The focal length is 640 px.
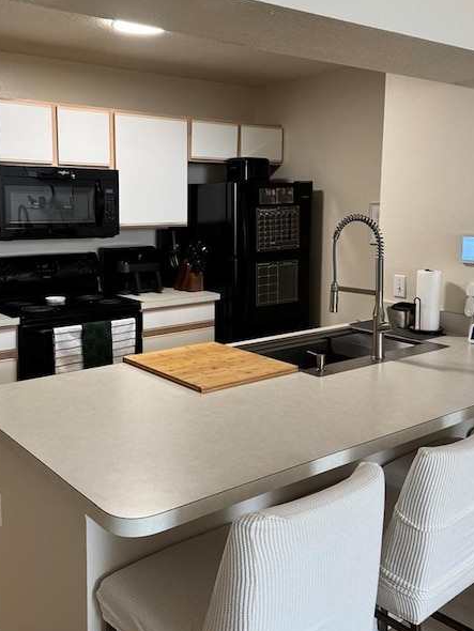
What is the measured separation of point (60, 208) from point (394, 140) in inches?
75.8

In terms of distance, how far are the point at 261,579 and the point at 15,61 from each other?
349 cm

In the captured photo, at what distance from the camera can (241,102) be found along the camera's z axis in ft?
16.0

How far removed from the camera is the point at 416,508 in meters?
1.53

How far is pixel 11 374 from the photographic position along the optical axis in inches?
133

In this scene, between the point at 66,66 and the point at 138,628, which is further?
the point at 66,66

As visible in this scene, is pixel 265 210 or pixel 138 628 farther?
pixel 265 210

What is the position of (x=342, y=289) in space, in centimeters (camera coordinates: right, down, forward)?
(41, -11, 252)

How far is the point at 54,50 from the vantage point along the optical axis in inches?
144

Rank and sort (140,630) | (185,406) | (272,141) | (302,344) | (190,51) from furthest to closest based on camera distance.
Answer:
(272,141), (190,51), (302,344), (185,406), (140,630)

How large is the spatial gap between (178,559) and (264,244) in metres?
2.86

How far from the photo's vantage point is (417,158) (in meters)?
3.04

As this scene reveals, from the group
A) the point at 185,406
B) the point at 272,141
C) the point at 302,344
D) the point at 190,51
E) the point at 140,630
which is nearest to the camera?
the point at 140,630

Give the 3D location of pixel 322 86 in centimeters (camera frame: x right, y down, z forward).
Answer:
(61, -162, 442)

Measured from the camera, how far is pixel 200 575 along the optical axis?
1530 mm

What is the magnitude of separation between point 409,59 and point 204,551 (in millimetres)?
1821

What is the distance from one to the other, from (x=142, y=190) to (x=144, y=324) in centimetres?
88

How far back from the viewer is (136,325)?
3776 mm

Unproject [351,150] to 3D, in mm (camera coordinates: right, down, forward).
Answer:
(778, -1125, 4289)

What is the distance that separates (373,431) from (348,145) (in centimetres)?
299

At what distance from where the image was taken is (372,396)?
202cm

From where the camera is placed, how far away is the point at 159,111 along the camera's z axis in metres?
4.40

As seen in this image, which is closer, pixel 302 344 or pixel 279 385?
pixel 279 385
